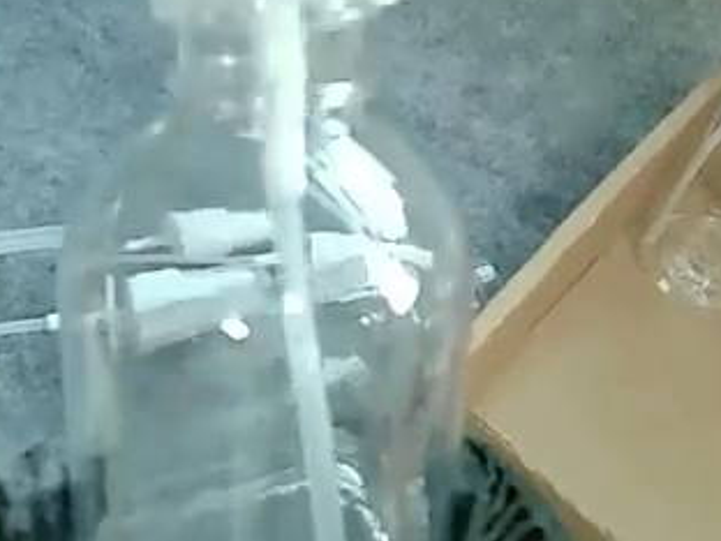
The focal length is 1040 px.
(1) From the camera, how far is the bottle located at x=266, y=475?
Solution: ~115 millimeters
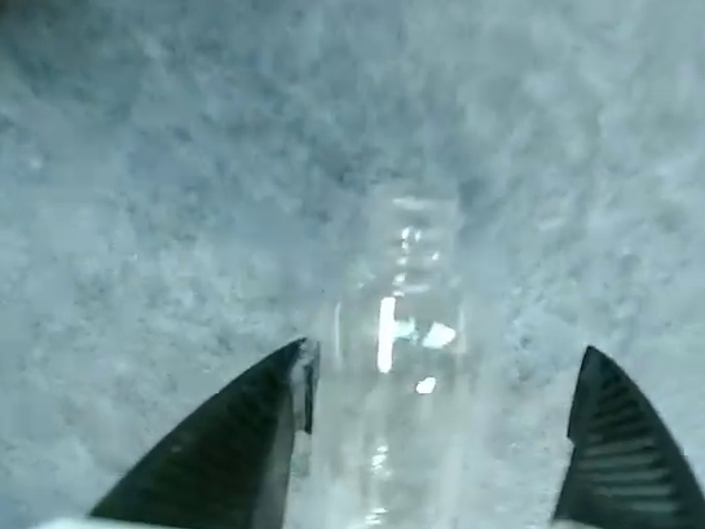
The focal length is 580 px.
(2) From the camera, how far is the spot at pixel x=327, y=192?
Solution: ~140 millimeters
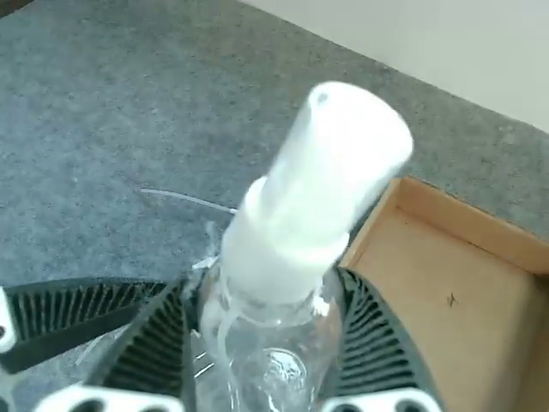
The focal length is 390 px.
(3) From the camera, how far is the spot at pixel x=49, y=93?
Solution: ~442 millimeters
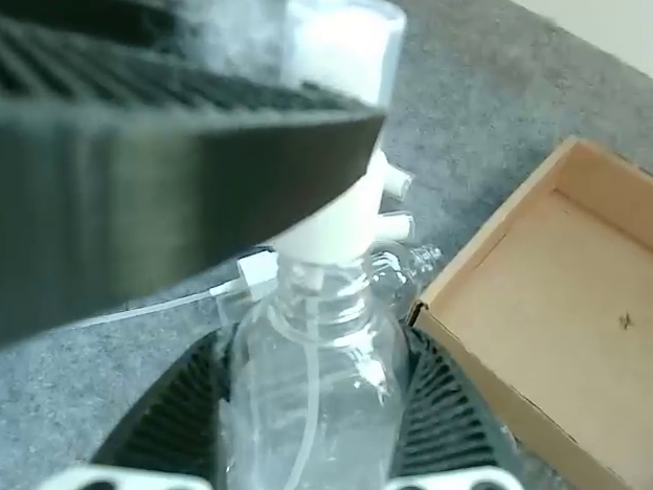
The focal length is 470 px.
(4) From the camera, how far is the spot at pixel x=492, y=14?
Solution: ~409 millimeters
